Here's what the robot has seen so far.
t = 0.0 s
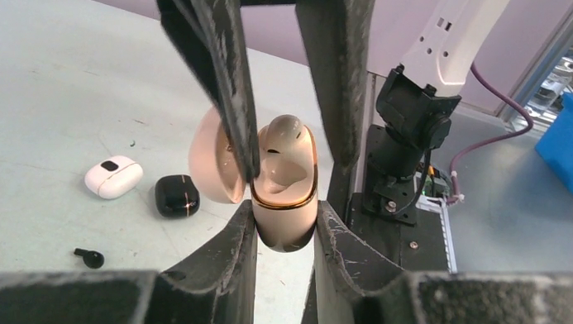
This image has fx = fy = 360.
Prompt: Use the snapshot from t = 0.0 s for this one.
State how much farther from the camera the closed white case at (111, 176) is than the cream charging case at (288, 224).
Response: Estimated 0.258 m.

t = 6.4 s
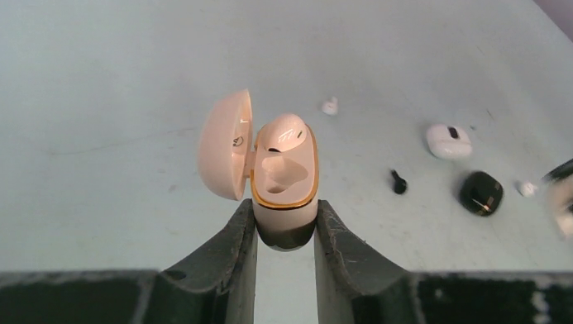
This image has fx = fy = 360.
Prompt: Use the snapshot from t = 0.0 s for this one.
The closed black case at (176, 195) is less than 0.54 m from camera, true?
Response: Yep

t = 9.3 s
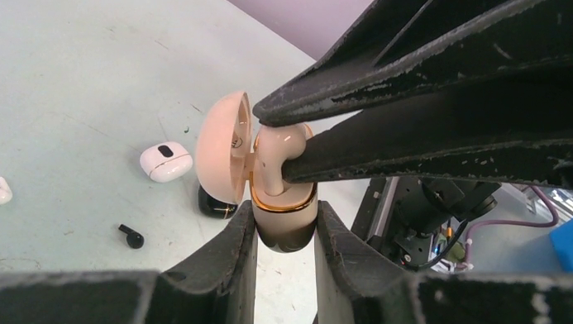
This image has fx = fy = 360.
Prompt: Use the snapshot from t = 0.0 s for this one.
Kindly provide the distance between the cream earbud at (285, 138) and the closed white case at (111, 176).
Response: The distance is about 0.305 m.

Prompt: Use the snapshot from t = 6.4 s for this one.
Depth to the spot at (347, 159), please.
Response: Looks like 0.393 m.

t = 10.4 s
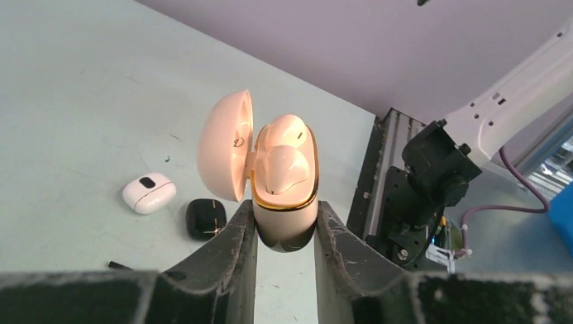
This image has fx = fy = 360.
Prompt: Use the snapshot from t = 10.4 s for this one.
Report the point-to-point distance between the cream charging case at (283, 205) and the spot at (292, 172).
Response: Roughly 0.011 m in a straight line.

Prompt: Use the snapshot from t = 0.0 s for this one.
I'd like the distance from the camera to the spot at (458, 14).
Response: Approximately 0.344 m.

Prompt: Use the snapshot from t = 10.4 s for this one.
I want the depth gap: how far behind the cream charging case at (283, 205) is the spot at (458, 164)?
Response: Around 0.298 m deeper.

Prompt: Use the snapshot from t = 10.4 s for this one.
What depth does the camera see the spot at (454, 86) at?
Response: The spot at (454, 86) sits about 0.701 m away.

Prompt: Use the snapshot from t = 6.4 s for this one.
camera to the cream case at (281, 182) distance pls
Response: 0.118 m, roughly.

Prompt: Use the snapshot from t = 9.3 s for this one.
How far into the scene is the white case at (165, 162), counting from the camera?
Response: 0.391 m.

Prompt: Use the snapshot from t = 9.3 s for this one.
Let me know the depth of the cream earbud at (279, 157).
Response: About 0.108 m from the camera.

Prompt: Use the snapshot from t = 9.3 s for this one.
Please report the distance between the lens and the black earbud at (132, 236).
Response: Its depth is about 0.340 m.

